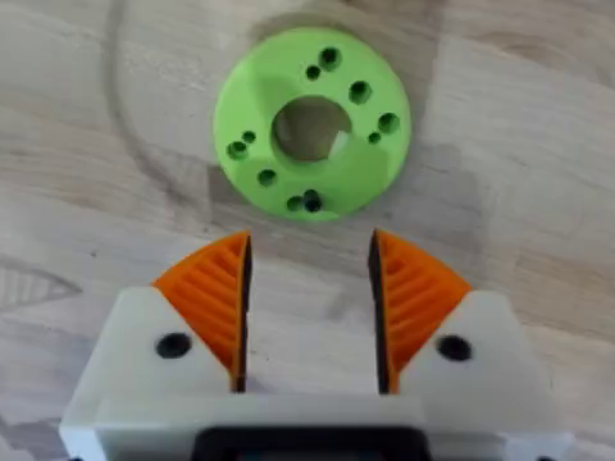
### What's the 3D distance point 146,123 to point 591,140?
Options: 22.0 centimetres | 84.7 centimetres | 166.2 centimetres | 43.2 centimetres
22.0 centimetres

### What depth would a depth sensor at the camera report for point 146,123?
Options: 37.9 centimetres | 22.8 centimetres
22.8 centimetres

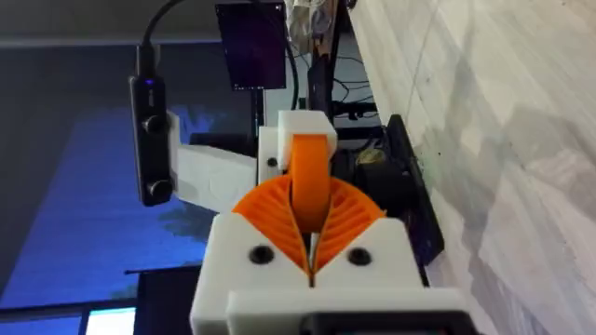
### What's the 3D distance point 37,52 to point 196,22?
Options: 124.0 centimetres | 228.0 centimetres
124.0 centimetres

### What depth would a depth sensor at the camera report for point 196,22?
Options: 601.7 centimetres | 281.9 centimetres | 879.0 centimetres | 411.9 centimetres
281.9 centimetres

